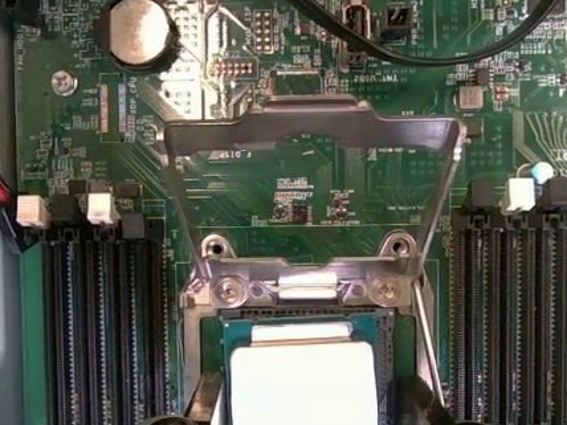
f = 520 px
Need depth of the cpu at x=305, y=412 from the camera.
About 15.0 cm.
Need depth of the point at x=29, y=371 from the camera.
About 16.0 cm.
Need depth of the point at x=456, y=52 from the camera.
About 16.2 cm.
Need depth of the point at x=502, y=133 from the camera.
About 16.0 cm.
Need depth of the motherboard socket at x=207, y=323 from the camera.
About 15.9 cm.
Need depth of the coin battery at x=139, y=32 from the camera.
About 16.0 cm.
